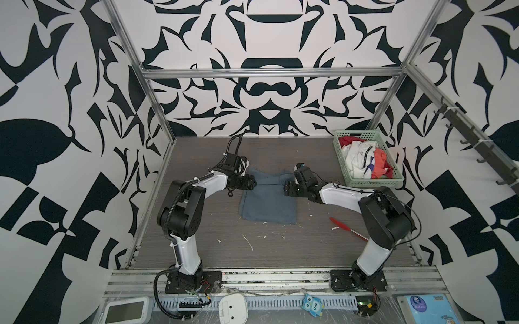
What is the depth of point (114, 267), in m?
0.787
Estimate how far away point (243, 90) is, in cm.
104.5
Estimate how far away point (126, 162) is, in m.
0.878
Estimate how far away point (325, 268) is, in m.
0.783
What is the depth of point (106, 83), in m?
0.765
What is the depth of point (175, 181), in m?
0.542
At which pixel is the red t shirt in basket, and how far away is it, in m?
(382, 168), 0.999 m
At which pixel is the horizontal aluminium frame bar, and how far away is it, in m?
(147, 73), 0.946 m
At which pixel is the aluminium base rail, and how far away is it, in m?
(120, 283), 0.766 m
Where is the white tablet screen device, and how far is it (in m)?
(124, 309), 0.858 m
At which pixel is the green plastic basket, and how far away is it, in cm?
(368, 150), 105.2 cm
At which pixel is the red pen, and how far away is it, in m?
(333, 219), 0.889 m
